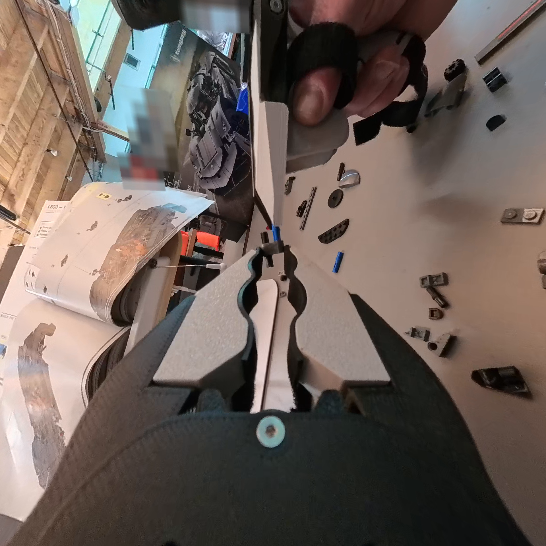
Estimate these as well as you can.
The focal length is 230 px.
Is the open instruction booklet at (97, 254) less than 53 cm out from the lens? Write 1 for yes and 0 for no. 1
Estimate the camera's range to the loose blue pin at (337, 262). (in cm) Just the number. 25.1
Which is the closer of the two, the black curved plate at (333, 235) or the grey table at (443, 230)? grey table
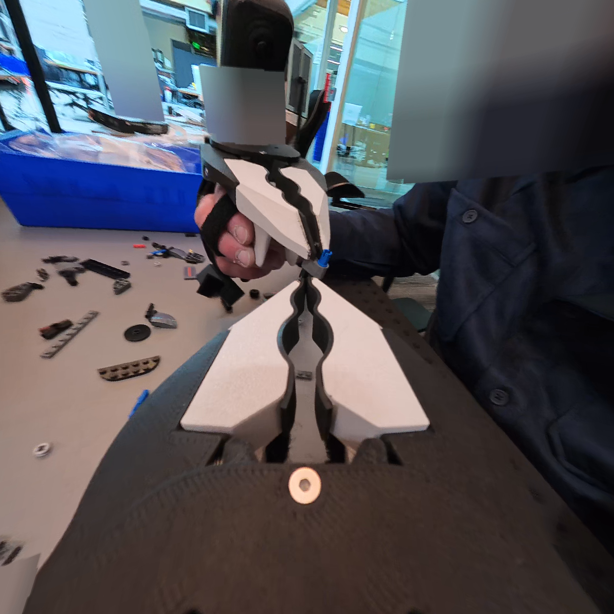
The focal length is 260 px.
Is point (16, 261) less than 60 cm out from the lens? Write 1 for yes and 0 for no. 1
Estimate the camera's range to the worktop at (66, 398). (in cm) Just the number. 20.3
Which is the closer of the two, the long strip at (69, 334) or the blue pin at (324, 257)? blue pin
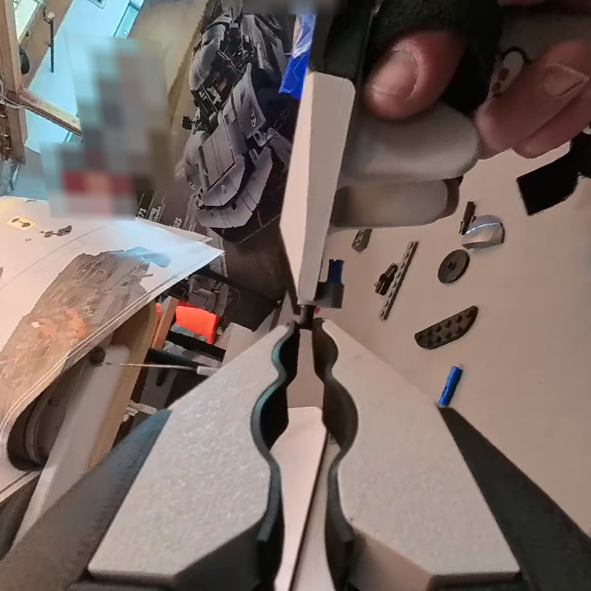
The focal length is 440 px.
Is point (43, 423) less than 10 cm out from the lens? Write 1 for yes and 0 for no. 0
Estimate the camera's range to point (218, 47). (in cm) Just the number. 59.1
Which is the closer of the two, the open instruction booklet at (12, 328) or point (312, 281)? point (312, 281)
